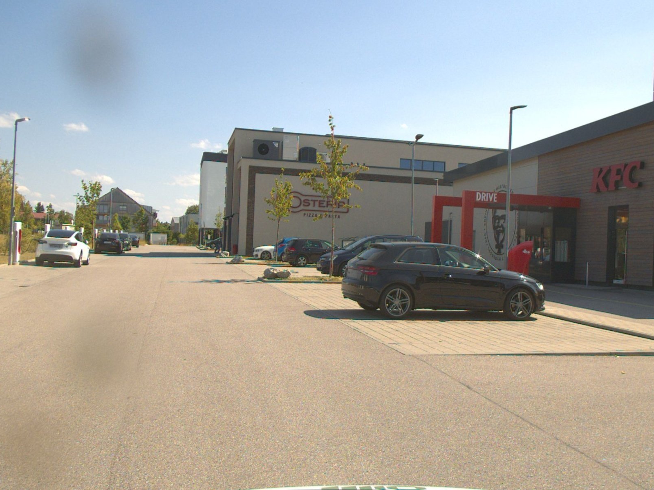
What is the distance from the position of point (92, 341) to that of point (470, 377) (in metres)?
5.50

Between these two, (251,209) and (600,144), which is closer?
(600,144)

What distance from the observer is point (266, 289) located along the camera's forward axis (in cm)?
1907

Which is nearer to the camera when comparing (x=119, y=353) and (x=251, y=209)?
(x=119, y=353)

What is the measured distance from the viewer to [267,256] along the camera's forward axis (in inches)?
1725

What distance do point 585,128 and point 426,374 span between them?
22377 millimetres

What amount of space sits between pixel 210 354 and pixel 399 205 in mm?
43317

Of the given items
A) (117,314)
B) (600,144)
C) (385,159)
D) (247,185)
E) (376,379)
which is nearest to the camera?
(376,379)

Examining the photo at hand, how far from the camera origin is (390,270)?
12410 mm

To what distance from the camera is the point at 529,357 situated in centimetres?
859

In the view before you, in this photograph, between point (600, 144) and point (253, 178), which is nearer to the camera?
point (600, 144)

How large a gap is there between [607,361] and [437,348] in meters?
2.21

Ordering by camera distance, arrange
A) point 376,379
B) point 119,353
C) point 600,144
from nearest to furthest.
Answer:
1. point 376,379
2. point 119,353
3. point 600,144

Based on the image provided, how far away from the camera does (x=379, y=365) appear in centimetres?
784

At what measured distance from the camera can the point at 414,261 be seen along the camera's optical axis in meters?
14.0

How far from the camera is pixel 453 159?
2197 inches

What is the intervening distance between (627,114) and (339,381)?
21.2 meters

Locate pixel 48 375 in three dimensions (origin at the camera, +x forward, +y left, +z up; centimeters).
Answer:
(736, 308, -137)

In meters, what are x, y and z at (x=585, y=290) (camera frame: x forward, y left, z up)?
(22.32, -8.81, -1.48)

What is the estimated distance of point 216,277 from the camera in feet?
82.2

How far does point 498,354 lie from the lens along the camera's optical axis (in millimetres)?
8689

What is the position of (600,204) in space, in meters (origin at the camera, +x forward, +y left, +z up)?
(26.01, -10.85, 1.52)

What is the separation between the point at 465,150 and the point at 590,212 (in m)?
30.2
